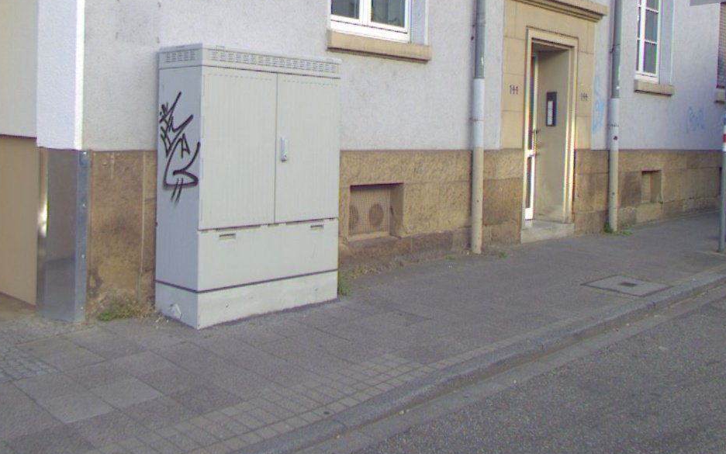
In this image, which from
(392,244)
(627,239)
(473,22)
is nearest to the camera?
(392,244)

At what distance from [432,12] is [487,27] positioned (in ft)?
3.22

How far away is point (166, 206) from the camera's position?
5.30 metres

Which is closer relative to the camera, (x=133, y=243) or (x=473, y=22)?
(x=133, y=243)

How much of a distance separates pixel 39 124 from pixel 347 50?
2858 millimetres

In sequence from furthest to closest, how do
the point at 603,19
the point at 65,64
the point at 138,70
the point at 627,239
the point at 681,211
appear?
the point at 681,211, the point at 603,19, the point at 627,239, the point at 138,70, the point at 65,64

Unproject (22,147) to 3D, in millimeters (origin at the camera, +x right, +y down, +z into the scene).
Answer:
(-2560, -557, 5517)

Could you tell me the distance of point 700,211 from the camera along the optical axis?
13.8 m

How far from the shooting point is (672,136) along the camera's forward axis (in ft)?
42.7

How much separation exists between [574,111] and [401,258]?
13.1 feet

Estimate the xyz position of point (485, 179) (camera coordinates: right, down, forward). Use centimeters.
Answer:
(132, -51, 861)

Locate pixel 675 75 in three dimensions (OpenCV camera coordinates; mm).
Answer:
(4997, -2378, 12966)

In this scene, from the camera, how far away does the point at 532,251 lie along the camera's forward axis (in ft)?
29.0

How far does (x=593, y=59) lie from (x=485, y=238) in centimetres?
342

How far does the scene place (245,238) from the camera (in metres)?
5.35

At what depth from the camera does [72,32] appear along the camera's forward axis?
4.80 metres

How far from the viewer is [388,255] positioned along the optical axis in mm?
7511

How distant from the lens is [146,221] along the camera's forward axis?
5325mm

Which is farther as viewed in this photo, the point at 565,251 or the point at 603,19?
the point at 603,19

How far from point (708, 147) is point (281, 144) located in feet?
36.1

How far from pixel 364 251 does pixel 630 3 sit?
652 centimetres

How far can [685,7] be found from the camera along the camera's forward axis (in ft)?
42.6

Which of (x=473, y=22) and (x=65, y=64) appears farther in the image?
(x=473, y=22)
